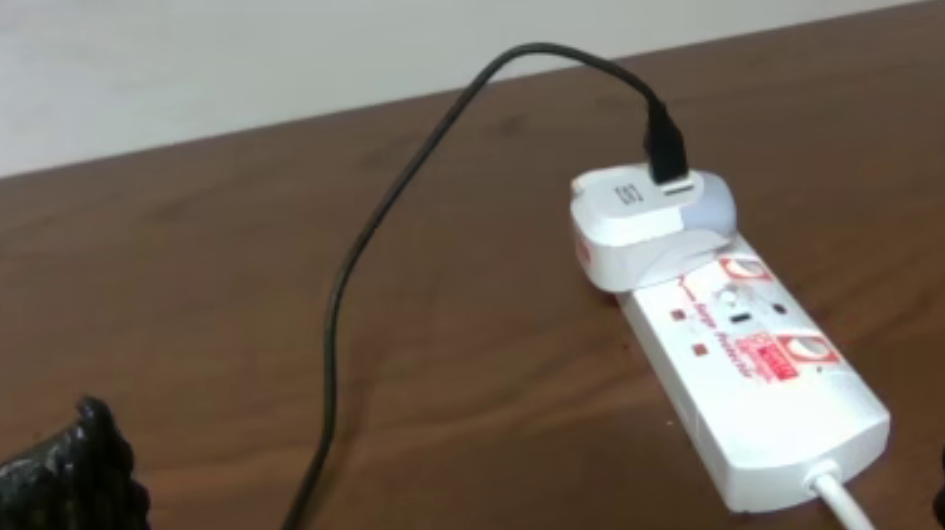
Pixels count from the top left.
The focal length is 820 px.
Prompt: Would a ruler show the white plug block at (782, 415) as wider than 4 cm? Return a boolean.
Response: true

